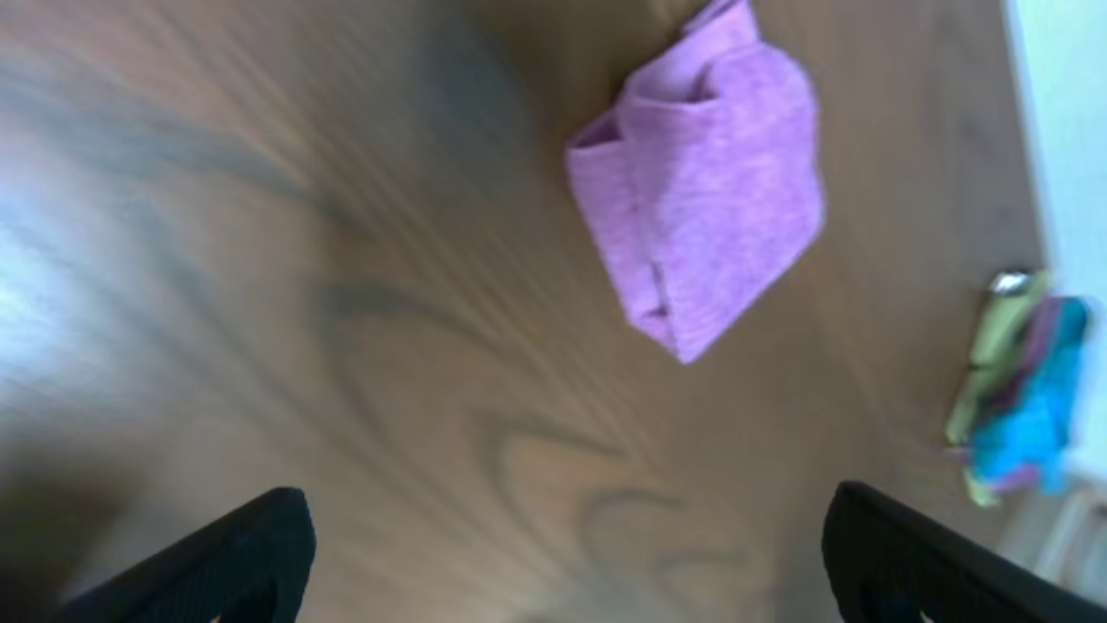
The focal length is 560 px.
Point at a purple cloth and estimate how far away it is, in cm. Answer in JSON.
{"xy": [689, 163], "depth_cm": 26.8}
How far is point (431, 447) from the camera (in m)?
0.28
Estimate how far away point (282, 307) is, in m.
0.23
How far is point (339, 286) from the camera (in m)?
0.24
